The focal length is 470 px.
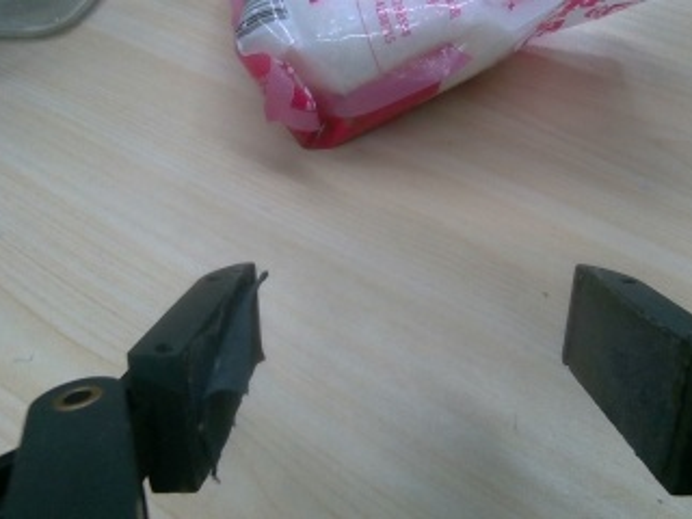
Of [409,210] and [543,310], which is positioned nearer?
[543,310]

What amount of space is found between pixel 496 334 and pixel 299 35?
0.367ft

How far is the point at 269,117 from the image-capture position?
157 mm

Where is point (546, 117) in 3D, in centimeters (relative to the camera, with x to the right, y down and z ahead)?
(8.4, -5.9, 19.3)

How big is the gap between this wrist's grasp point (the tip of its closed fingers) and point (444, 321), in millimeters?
38

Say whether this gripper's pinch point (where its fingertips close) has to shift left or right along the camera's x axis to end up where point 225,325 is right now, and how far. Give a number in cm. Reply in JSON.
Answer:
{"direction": "left", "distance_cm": 3.4}

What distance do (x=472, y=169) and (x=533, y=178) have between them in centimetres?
2.3

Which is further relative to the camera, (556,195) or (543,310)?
(556,195)

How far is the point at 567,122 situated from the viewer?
191mm

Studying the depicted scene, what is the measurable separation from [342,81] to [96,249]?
0.101 m

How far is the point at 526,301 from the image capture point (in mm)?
147

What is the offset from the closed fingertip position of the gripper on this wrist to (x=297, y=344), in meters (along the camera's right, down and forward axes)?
(-0.029, 0.017, 0.030)

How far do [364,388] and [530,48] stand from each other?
180 mm

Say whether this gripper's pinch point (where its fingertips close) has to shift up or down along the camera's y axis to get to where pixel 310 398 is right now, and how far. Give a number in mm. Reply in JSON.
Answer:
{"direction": "down", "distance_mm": 31}

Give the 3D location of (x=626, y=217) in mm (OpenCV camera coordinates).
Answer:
(101, -15, 164)

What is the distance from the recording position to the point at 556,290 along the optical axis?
149 millimetres

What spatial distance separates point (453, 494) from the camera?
0.119m

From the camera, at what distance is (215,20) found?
0.235m

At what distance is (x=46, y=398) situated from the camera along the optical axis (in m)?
0.065

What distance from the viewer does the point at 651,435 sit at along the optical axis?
0.070 meters

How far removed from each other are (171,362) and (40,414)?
0.056 feet

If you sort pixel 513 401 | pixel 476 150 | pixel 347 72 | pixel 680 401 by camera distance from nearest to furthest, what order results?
1. pixel 680 401
2. pixel 513 401
3. pixel 347 72
4. pixel 476 150

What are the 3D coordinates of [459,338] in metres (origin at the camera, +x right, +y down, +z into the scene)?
(0.035, 0.024, 0.142)

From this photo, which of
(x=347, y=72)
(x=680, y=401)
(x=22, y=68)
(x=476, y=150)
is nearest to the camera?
(x=680, y=401)

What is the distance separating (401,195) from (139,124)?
112 mm

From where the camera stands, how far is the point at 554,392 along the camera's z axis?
132mm

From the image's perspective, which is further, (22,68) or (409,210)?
(22,68)
